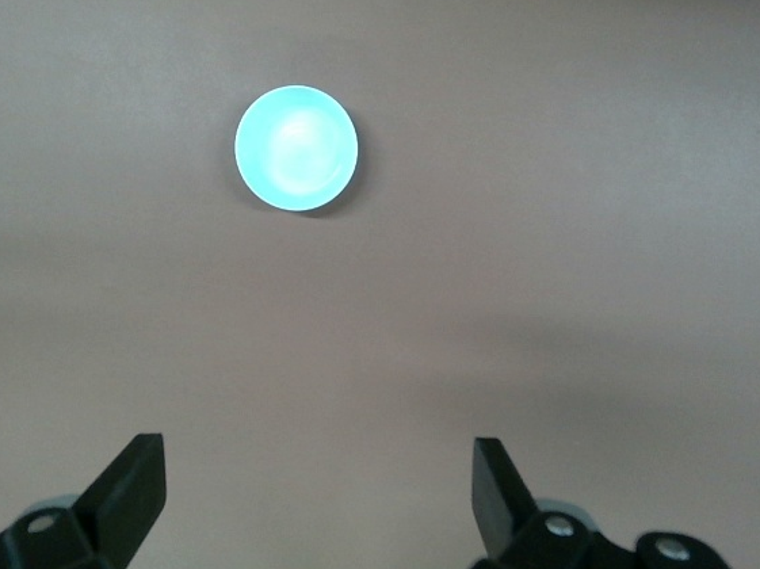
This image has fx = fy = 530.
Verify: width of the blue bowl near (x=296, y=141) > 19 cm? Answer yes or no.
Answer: No.
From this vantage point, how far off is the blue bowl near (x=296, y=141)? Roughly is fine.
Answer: 55 cm.
